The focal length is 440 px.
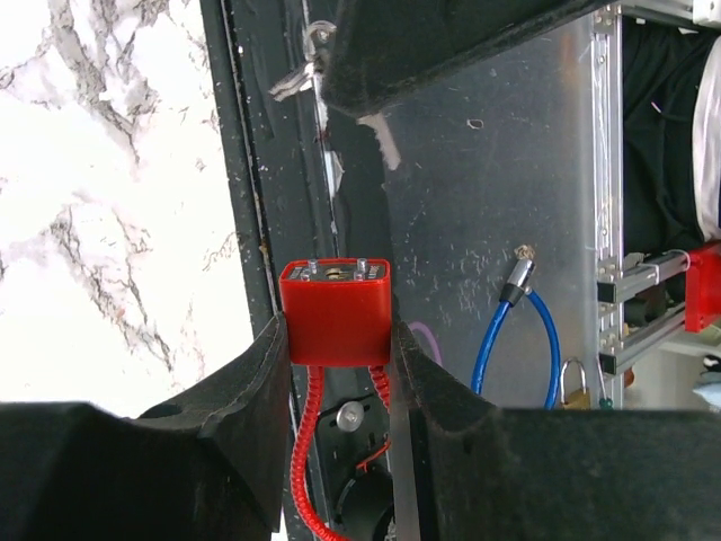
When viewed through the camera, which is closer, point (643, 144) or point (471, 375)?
point (471, 375)

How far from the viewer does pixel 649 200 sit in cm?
77.9

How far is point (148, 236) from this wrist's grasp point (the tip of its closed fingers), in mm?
221

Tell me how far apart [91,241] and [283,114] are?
0.173 metres

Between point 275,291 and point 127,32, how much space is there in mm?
210

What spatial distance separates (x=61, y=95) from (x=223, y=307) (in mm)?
174

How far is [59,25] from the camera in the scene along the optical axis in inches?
10.60

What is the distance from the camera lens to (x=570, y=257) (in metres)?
0.621

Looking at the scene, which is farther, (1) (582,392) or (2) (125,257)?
(1) (582,392)

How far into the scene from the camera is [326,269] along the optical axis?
0.447ft

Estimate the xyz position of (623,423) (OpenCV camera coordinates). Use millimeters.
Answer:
(20, 11, 34)

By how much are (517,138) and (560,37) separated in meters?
0.157

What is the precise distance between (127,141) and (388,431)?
344 mm

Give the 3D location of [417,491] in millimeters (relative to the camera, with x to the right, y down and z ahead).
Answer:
(9, 37, 76)

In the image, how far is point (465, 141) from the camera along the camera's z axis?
0.479 meters

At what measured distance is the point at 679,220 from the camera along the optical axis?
783 mm

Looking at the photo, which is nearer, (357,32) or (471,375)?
(357,32)

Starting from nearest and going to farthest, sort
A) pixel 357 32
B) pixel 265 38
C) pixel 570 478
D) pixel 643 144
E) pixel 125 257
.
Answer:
pixel 570 478
pixel 357 32
pixel 125 257
pixel 265 38
pixel 643 144

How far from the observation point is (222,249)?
1.115 ft

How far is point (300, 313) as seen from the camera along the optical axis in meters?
0.132

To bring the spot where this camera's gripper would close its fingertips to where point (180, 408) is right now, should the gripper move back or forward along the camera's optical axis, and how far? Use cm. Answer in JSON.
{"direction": "back", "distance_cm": 7.3}

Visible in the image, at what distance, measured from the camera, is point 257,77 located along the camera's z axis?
344 millimetres

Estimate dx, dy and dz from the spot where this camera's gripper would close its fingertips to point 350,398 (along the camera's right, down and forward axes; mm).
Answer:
(-6, 98, 271)

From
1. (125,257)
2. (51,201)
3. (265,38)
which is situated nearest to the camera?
(51,201)

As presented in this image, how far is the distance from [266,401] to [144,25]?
0.307m

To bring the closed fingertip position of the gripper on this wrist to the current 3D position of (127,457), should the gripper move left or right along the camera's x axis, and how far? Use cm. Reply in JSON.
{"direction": "left", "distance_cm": 1.8}

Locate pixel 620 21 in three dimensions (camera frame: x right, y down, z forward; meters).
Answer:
(0.367, -0.363, 0.625)
